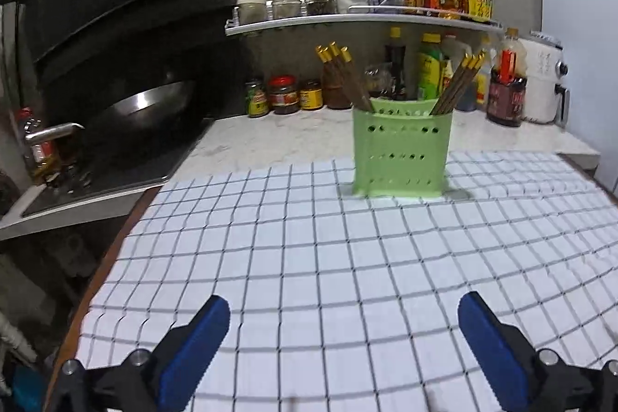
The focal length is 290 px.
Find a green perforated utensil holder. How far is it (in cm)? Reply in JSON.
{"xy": [402, 149], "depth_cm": 37.8}
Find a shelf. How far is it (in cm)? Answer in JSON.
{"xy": [362, 18], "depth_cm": 60.4}
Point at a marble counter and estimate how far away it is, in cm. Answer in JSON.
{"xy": [298, 130], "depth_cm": 68.3}
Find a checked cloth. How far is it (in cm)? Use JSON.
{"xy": [344, 278], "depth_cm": 30.1}
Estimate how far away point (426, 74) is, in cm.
76.2
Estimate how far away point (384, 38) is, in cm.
74.0
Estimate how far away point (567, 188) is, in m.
0.43
